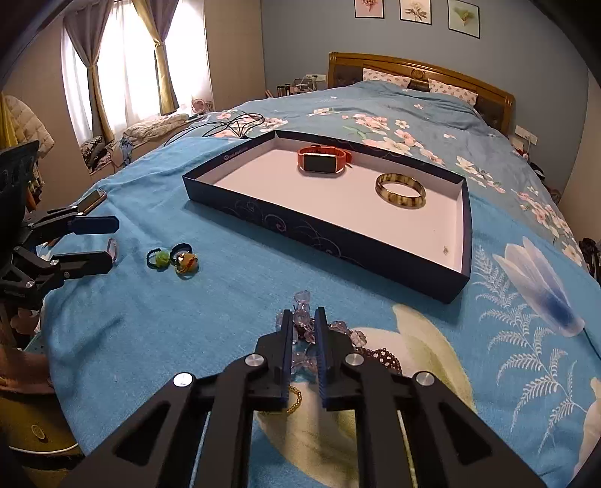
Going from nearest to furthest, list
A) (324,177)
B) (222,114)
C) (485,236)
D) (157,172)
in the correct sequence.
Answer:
(485,236)
(324,177)
(157,172)
(222,114)

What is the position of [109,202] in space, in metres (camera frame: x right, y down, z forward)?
(-0.320, -0.096, 0.277)

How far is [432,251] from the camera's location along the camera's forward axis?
0.184 meters

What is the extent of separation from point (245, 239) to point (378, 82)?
204.3 centimetres

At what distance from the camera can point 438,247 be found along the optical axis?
0.187 metres

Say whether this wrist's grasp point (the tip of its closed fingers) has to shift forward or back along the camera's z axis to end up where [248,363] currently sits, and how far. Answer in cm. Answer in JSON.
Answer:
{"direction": "back", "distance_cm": 5.5}

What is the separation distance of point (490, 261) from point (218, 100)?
2716mm

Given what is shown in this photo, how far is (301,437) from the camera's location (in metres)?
0.095

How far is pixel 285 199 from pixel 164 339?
17.9 cm

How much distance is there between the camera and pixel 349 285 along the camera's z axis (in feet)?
0.538

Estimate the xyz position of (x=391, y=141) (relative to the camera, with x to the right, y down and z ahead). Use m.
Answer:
(0.237, -0.313, 0.520)

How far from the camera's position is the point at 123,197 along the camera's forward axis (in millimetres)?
281

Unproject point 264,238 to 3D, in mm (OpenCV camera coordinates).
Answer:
(-33, -19, 201)

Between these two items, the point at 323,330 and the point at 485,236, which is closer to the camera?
the point at 323,330

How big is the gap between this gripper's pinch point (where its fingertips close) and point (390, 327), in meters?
0.058

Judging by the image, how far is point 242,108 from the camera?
1.034 meters

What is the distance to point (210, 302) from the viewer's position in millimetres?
157

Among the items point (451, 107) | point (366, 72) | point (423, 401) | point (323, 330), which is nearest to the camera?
point (423, 401)

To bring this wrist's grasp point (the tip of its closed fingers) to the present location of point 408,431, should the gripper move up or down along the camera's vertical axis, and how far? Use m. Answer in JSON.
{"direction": "down", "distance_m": 0.020}

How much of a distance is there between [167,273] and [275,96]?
3.031 m

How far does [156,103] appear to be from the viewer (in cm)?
168.4

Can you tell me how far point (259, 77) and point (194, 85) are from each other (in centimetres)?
81.3

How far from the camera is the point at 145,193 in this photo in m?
0.281

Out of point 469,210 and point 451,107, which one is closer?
point 469,210

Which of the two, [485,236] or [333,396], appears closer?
[333,396]

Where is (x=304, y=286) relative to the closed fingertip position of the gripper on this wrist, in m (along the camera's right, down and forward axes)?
(0.000, -0.018, 0.036)

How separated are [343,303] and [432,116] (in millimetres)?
1553
